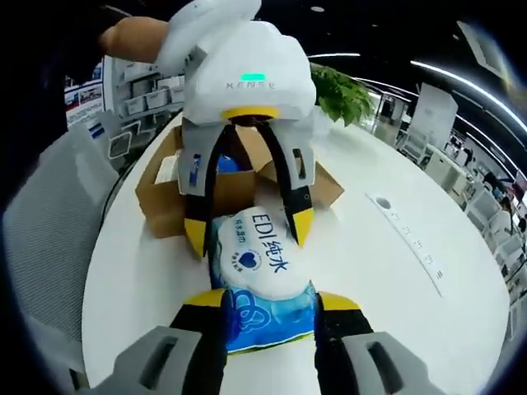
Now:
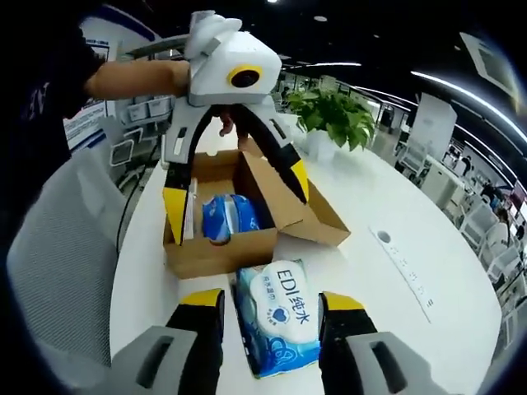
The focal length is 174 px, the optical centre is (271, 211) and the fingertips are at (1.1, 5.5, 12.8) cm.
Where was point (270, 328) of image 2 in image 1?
[235, 276]
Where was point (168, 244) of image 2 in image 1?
[141, 188]
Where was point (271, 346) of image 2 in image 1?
[236, 301]
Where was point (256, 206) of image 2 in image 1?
[239, 160]
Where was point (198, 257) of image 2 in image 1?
[172, 205]
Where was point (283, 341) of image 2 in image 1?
[251, 295]
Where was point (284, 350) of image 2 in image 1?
[252, 308]
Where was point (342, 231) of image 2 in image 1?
[333, 186]
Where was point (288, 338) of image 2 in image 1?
[258, 291]
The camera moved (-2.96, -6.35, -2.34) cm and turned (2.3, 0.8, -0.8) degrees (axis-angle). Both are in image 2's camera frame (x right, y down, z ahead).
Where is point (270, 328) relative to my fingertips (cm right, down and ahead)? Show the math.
Same point in image 1: (235, 276)
Lens distortion: too large to triangulate
Depth ≈ 14.5 cm
Right of the camera ≈ -0.1 cm
Down from the camera ≈ 11.6 cm
Offset = (right, down, depth) - fingertips = (-0.1, 11.6, 14.5) - (1.1, 5.5, 12.8) = (-1.2, 6.1, 1.7) cm
Between the fingers? no
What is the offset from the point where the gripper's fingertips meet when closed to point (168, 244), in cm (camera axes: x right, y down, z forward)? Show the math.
Same point in image 1: (141, 188)
Lens distortion: too large to triangulate
Depth ≈ 18.4 cm
Right of the camera ≈ -12.7 cm
Down from the camera ≈ 4.0 cm
Offset = (right, down, depth) - fingertips = (-12.7, 4.0, 18.4) - (1.1, 5.5, 12.8) = (-13.8, -1.5, 5.6) cm
Between the fingers? no
